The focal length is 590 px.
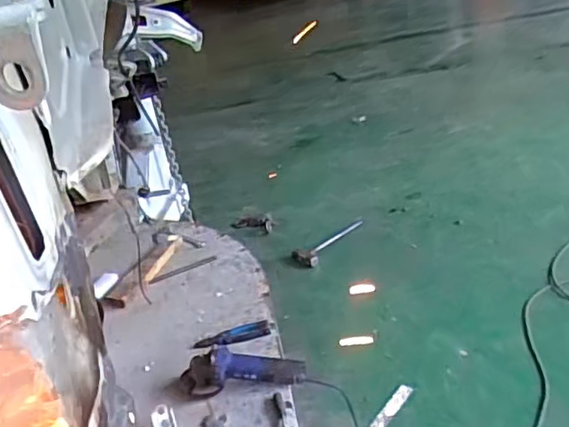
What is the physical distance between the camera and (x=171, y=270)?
80.78 inches

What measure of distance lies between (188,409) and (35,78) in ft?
3.903

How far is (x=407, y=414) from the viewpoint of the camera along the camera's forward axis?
1946 mm

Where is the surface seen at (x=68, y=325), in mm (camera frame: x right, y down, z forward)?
(-143, 74, 387)

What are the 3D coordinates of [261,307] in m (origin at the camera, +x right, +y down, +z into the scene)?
(-0.067, 0.267, 1.685)

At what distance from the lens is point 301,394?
2066mm

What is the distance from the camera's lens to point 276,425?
50.99 inches

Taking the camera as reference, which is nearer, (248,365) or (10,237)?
(10,237)

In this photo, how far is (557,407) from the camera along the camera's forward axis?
6.250 feet

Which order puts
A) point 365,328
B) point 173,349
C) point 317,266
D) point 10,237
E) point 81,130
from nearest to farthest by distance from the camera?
point 10,237 → point 81,130 → point 173,349 → point 365,328 → point 317,266

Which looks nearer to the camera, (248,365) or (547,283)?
(248,365)

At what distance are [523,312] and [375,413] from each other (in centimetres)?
81.6

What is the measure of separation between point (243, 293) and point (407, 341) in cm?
80.2

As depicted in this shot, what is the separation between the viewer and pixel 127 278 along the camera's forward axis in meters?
1.983

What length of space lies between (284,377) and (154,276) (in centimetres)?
79.1

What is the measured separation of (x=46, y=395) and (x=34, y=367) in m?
0.021

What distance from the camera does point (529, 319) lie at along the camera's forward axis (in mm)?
2381

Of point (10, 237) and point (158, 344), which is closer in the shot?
point (10, 237)

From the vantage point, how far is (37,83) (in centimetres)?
27.1

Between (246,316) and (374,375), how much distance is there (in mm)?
681

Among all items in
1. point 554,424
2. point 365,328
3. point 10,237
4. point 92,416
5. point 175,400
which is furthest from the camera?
point 365,328

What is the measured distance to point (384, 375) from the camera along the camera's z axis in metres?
2.123

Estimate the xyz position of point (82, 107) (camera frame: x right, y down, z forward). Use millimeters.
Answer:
(-179, -94, 518)
